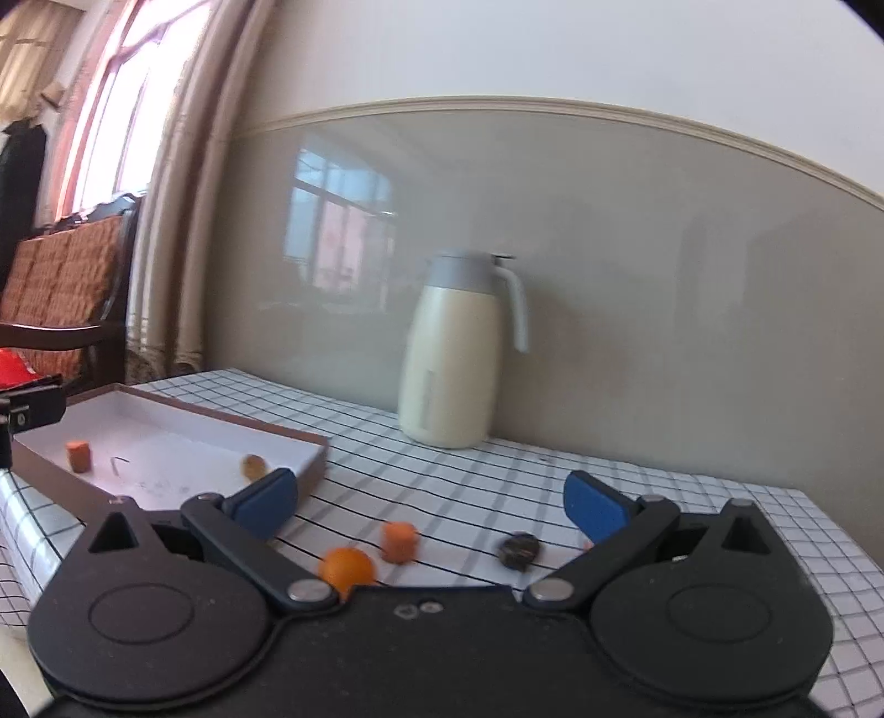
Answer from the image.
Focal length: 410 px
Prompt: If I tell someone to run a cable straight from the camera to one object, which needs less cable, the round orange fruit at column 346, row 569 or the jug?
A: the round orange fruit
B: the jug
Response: A

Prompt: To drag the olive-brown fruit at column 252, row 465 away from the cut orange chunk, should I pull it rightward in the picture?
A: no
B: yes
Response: A

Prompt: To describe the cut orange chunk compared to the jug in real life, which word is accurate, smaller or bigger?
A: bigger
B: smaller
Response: B

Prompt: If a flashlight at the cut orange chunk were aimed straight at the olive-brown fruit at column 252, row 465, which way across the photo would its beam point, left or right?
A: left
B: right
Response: A

